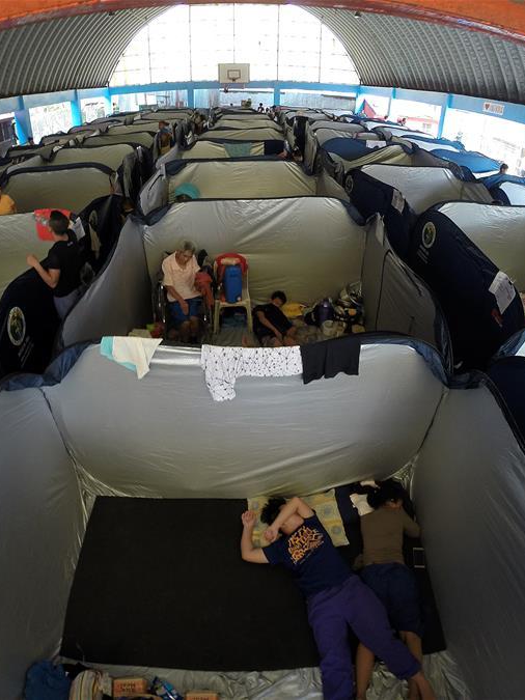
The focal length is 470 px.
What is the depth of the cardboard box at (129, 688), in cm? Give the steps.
Opposite edges: (111, 688), (147, 688)
Real size ≈ 17.5 cm
Size in pixels = 147 - 111 = 36 px
Depth = focal length × real size / size in pixels = 470 × 17.5 / 36 = 228.5 cm
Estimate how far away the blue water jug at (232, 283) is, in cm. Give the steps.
Opposite edges: (233, 264), (233, 303)
Real size ≈ 38.5 cm
Size in pixels = 303 - 264 = 39 px
Depth = focal length × real size / size in pixels = 470 × 38.5 / 39 = 464.0 cm
